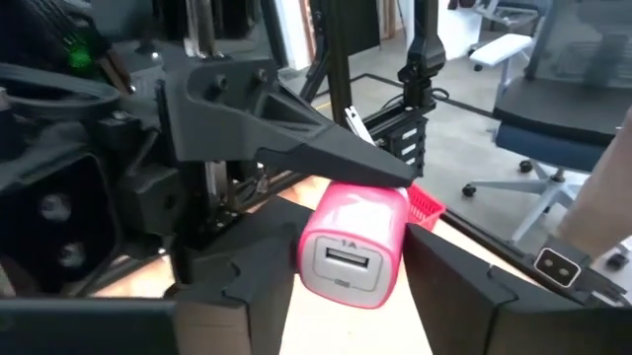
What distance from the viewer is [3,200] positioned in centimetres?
8.2

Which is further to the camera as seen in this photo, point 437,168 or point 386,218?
point 437,168

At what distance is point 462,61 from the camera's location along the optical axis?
10.481ft

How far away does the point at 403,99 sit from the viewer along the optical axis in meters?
0.83

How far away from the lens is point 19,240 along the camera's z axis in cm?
8.9

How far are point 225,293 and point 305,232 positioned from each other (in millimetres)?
41

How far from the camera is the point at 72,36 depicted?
140 mm

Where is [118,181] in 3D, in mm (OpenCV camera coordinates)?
(-69, 0, 109)

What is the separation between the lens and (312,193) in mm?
640

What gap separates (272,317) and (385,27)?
15.274ft

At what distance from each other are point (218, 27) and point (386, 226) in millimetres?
103

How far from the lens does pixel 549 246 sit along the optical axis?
406 millimetres

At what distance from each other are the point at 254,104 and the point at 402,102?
0.77 metres

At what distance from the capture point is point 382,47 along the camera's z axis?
4092mm

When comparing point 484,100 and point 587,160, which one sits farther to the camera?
point 484,100

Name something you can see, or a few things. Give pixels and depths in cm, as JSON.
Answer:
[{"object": "charger", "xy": [353, 258], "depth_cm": 9.5}]

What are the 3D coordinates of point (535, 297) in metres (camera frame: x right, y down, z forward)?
(0.041, 0.022, 0.060)
